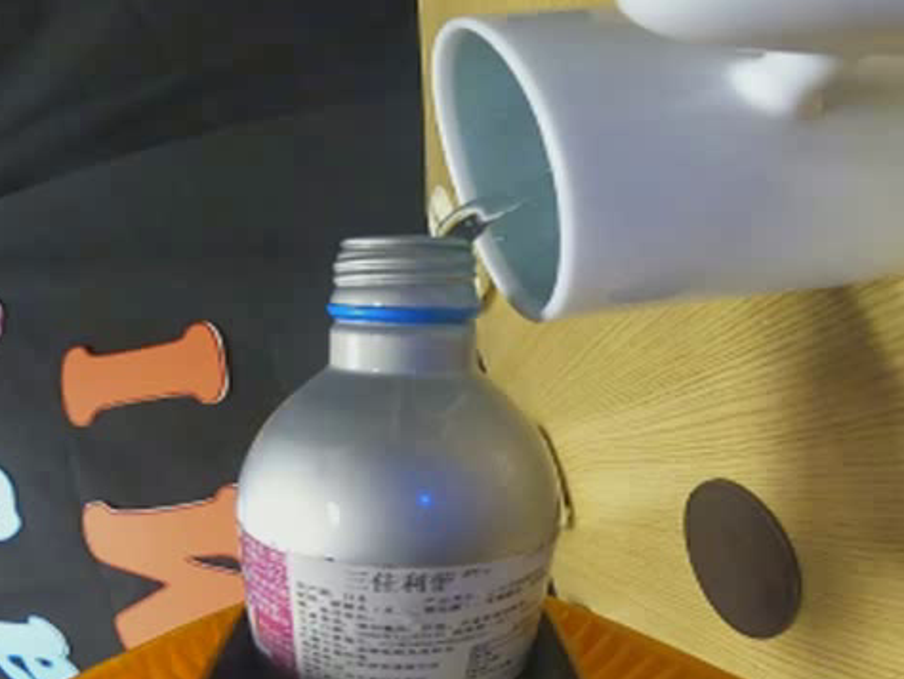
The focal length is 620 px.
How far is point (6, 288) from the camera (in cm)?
96.8
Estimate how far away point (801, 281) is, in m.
0.105
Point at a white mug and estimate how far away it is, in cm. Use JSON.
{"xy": [706, 142], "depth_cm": 8.3}
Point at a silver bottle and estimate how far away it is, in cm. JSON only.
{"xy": [401, 481], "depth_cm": 9.9}
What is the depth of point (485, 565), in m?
0.101
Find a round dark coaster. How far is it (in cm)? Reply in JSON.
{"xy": [740, 552], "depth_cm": 22.5}
